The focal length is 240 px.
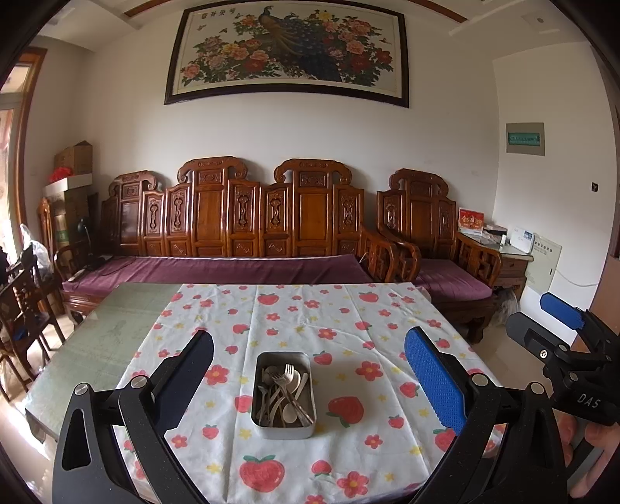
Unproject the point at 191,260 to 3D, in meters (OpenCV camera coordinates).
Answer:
(-0.771, -0.023, 1.426)

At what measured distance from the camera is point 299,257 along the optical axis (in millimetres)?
1564

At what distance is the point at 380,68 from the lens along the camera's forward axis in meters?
1.242

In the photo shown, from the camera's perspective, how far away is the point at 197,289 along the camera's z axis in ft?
2.892

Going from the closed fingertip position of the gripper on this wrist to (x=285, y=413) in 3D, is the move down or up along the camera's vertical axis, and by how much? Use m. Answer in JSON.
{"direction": "down", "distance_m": 0.261}

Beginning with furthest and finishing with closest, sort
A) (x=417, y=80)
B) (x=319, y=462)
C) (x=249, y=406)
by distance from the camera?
1. (x=417, y=80)
2. (x=249, y=406)
3. (x=319, y=462)

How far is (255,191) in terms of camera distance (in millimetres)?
1492

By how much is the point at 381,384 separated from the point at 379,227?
1.229 meters

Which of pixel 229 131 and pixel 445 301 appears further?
pixel 229 131

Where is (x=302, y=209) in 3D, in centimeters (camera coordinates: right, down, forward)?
(-5.0, -35.6, 153.7)

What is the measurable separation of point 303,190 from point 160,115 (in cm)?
126.4

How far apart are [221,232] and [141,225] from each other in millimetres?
679

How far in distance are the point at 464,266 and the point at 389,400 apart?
144.8 centimetres

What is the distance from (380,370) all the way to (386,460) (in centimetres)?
25.4

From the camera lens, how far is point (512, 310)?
4.523 feet

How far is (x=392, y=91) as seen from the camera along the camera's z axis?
4.328 feet

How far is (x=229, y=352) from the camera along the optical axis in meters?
0.582

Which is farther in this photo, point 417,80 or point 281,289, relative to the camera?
point 417,80

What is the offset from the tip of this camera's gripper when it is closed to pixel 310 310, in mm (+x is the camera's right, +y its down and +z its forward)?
(3, 124, 669)

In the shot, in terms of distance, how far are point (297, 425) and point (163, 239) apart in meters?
1.565

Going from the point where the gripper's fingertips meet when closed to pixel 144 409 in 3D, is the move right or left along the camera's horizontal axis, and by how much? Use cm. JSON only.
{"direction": "left", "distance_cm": 5.2}

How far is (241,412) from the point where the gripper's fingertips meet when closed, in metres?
0.423

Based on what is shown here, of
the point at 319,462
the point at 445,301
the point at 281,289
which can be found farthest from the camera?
the point at 445,301

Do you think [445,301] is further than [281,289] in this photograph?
Yes

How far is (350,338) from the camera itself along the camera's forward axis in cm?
66.9

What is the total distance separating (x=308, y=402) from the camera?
45.7 cm

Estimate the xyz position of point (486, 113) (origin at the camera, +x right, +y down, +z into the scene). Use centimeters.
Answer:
(159.3, -135.4, 137.6)
